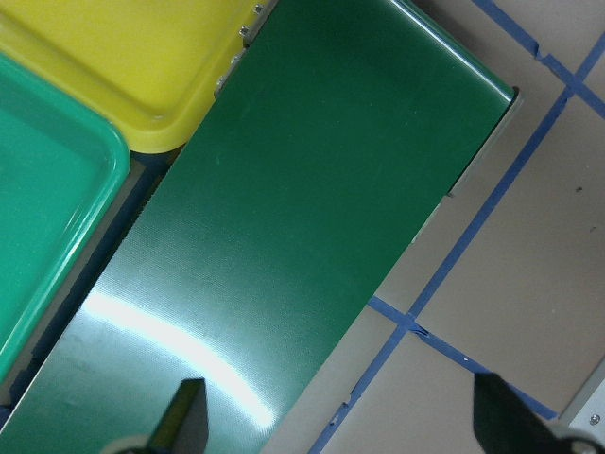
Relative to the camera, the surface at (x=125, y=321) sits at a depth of 270 millimeters.
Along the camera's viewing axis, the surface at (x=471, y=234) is 368 millimeters out.
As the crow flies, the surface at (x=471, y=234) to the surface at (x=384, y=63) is 175 millimeters.
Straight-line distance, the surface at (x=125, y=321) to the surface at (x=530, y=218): 325 millimeters.
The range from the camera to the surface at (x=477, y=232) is 368 millimeters.
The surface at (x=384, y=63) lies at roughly 259 millimeters from the camera.
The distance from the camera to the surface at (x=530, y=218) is 373 millimeters.
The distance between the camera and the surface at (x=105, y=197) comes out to 288 millimeters.
